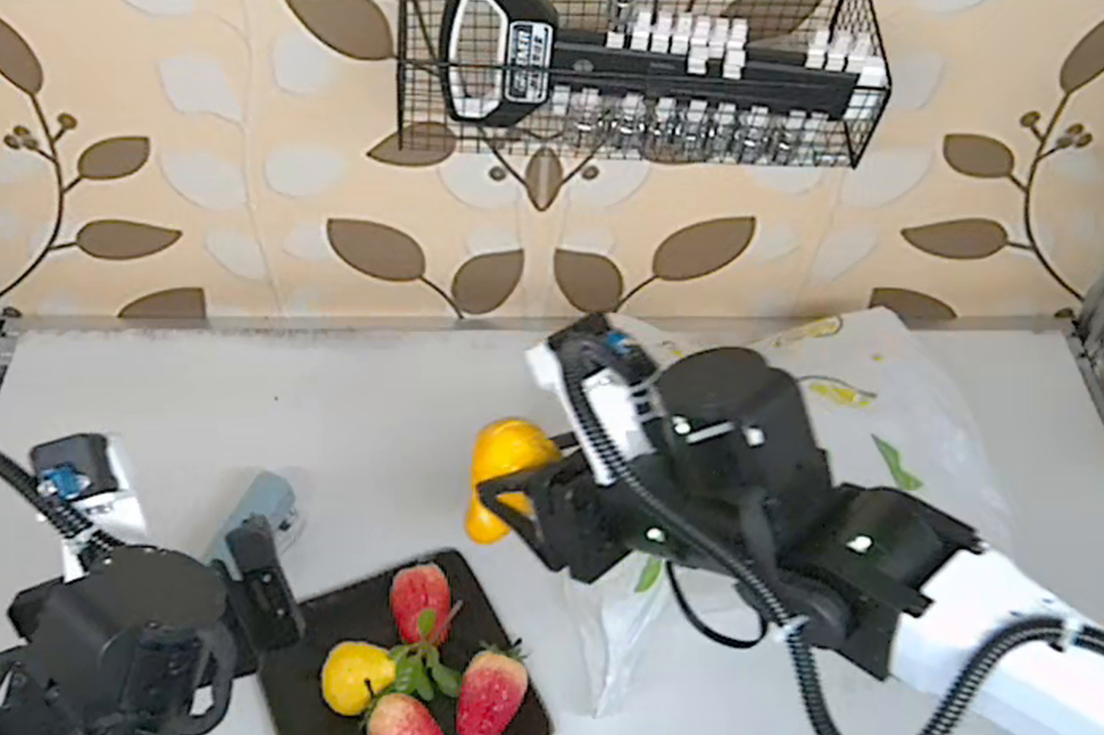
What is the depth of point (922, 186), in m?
1.129
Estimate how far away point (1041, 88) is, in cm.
104.1
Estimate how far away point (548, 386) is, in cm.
67.1
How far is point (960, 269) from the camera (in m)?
1.213
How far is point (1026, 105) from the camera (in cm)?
105.4
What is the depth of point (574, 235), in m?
1.176
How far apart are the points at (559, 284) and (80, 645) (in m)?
0.844
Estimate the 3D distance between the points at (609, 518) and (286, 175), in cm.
59.6
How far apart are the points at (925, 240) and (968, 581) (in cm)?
72.8
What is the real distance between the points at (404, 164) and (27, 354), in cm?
45.0
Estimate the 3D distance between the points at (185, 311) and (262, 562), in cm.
70.9
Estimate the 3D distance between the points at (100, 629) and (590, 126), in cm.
59.7
